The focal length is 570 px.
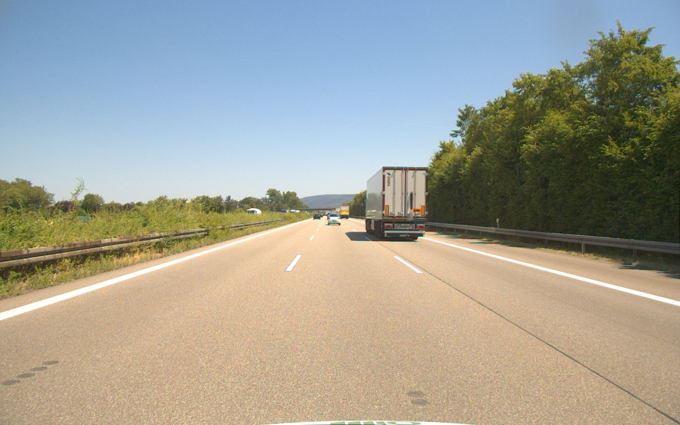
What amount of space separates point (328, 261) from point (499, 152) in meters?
25.0

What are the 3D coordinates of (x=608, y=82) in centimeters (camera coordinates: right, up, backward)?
(1250, 572, -2715)

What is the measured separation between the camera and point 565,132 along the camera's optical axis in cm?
2933

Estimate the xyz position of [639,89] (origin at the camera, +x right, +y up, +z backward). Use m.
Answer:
(14.30, 5.53, -27.83)

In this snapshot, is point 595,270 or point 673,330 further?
point 595,270

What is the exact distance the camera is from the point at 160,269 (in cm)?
1534

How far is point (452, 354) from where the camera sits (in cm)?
625

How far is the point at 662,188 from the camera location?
20327 mm

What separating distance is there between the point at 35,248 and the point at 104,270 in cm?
261

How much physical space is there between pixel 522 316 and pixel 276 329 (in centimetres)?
377

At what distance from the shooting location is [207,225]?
28.3 metres

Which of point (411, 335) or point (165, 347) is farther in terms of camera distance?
point (411, 335)

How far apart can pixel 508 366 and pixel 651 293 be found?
7.40m

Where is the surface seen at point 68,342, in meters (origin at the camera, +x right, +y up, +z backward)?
(-3.25, -1.49, -6.70)

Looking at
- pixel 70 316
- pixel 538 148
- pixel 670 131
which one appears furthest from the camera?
pixel 538 148

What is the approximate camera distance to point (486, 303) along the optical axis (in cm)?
982

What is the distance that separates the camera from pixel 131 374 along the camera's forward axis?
538cm

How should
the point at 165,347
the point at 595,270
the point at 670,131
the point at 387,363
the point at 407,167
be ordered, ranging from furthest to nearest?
the point at 407,167 > the point at 670,131 > the point at 595,270 > the point at 165,347 > the point at 387,363

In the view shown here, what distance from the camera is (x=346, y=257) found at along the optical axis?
20.0 meters

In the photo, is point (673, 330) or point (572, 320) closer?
point (673, 330)

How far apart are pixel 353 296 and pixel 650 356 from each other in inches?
209

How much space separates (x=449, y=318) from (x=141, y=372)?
14.9ft

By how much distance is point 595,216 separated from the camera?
26882 mm
